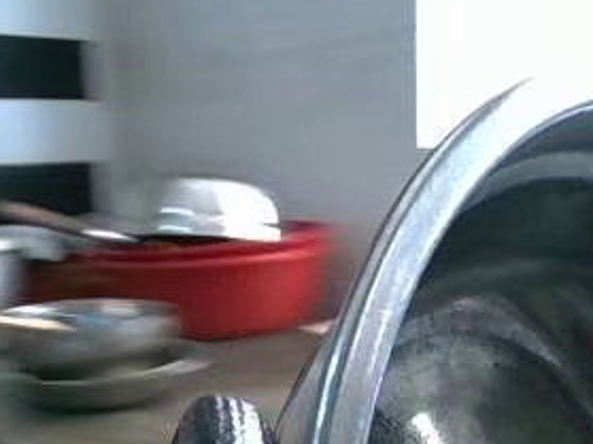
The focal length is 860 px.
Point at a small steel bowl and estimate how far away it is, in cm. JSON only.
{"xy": [107, 332], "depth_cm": 69.2}
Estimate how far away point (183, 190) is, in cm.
94.0
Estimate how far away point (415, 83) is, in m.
0.978
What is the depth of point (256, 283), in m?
0.904
